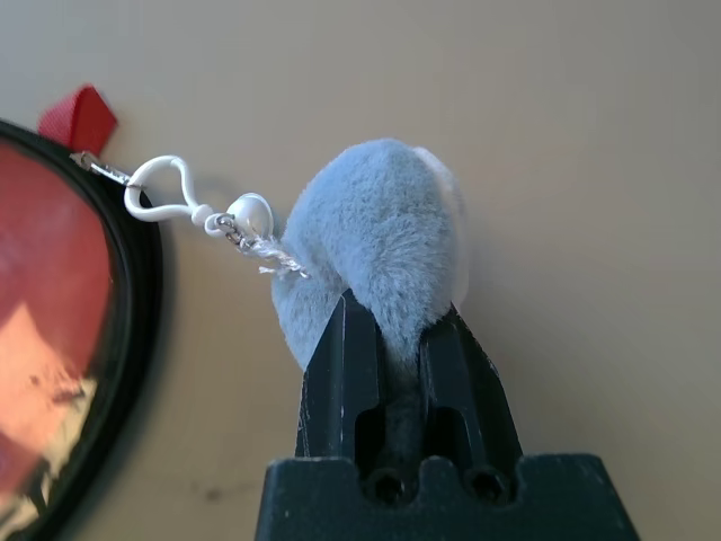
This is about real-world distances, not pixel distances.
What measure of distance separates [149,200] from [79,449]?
3.84 inches

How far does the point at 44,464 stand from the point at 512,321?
176 mm

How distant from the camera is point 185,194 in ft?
0.587

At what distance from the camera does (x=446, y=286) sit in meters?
0.107

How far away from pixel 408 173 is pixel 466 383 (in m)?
0.057

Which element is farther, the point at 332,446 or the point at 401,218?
the point at 401,218

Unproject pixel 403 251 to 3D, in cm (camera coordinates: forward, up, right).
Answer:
(10.9, 0.5, 1.2)

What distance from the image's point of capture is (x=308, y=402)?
88 millimetres

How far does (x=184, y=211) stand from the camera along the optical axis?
17.7 cm

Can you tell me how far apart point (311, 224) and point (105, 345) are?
0.093 metres

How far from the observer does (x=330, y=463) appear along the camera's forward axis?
0.061 meters

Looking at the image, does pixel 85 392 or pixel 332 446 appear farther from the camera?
pixel 85 392

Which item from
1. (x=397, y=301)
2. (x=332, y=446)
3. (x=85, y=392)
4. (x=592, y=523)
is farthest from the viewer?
(x=85, y=392)

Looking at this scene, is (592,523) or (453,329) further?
(453,329)

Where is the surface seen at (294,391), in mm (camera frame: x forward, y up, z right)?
(167, -46, -22)

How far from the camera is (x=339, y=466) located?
61 mm

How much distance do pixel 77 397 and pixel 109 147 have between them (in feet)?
0.347

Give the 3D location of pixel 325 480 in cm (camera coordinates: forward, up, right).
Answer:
(5.9, -2.8, -0.4)

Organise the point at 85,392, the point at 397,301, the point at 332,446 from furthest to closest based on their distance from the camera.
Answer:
the point at 85,392 > the point at 397,301 > the point at 332,446

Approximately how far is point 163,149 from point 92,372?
9.6 cm

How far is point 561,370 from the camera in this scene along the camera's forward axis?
173 millimetres

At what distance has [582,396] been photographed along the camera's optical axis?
0.171 metres

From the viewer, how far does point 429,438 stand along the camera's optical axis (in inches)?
3.46
